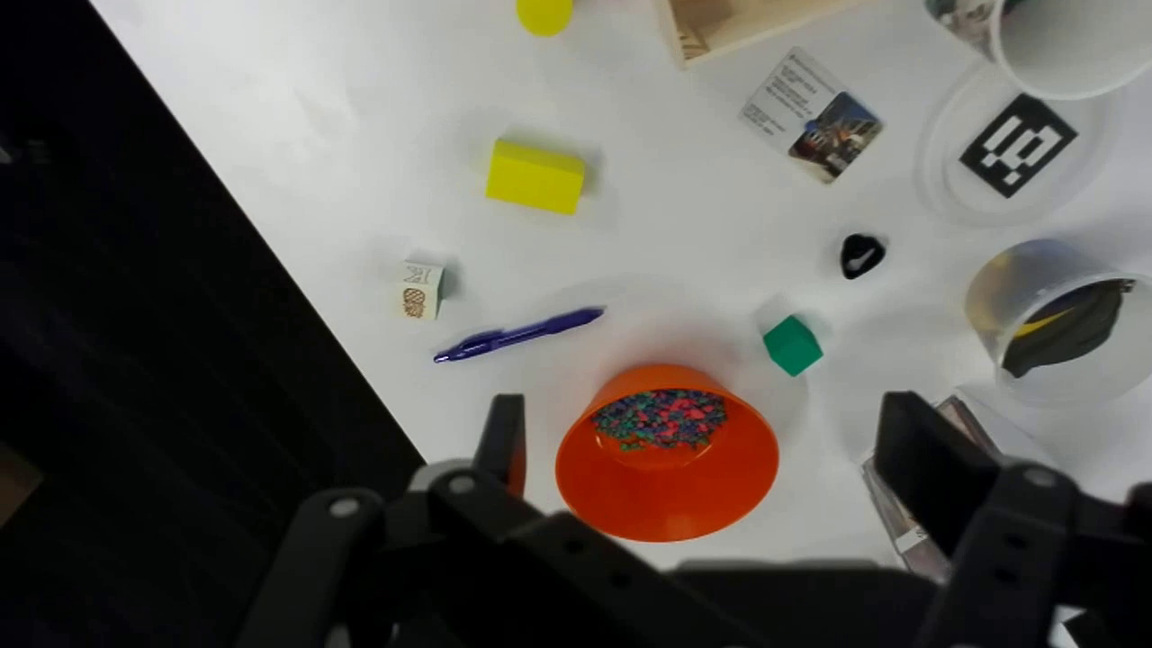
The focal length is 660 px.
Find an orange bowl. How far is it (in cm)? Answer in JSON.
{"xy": [650, 500], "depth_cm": 58.2}
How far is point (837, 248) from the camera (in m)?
0.480
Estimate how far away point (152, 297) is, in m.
1.304
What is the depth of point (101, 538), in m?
1.712
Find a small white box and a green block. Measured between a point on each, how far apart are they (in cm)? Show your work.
Small white box: at (418, 286), depth ≈ 45.9 cm
Green block: at (789, 340), depth ≈ 49.6 cm
Offset across the image ≈ 27.3 cm
Depth offset = 49.6 - 45.9 = 3.7 cm
Total distance = √(offset across the image² + depth offset²) = √(27.3² + 3.7²) = 27.5 cm
